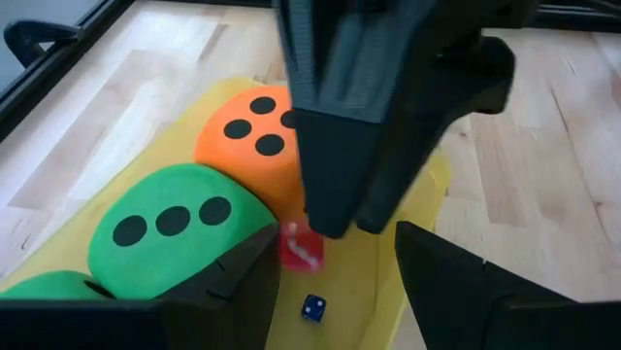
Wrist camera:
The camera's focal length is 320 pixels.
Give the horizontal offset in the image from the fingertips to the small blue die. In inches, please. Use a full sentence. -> The left/right gap between the gripper fingers and the small blue die measures 0.4 in to the left.
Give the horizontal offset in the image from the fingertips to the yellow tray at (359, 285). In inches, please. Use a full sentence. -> The left/right gap between the gripper fingers and the yellow tray measures 0.9 in to the right.
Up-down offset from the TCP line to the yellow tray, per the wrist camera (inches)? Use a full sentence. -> In the end effector frame, the vertical misalignment between the approach axis and the yellow tray is 3.5 in down.
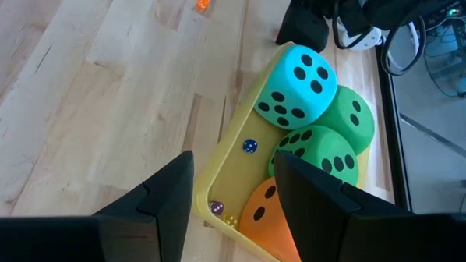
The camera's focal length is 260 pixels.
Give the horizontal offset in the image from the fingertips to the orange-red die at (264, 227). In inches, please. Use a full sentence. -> The left/right gap between the gripper fingers and the orange-red die at (264, 227) measures 1.5 in to the right.
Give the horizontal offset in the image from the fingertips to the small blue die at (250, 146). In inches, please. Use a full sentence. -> The left/right gap between the gripper fingers and the small blue die at (250, 146) measures 1.4 in to the right.
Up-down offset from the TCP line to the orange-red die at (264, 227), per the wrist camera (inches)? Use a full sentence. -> In the end effector frame, the vertical misalignment between the approach axis and the orange-red die at (264, 227) is 5.0 in down.
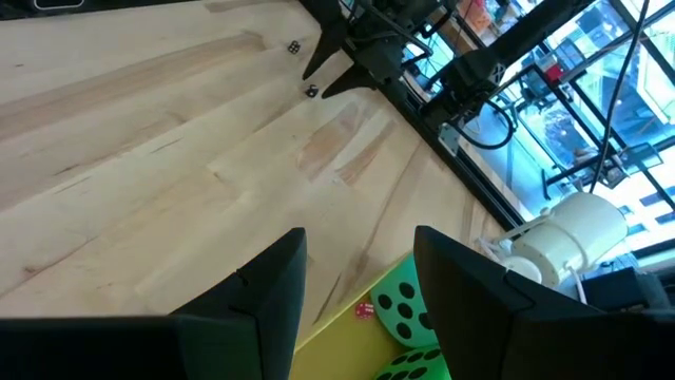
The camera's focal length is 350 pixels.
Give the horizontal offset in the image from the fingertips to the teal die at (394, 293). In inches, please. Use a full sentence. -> The left/right gap between the gripper fingers and the teal die at (394, 293) measures 1.9 in to the right.
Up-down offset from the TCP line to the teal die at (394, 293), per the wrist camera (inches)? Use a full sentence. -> In the end effector frame, the vertical misalignment between the approach axis and the teal die at (394, 293) is 6.2 in down.
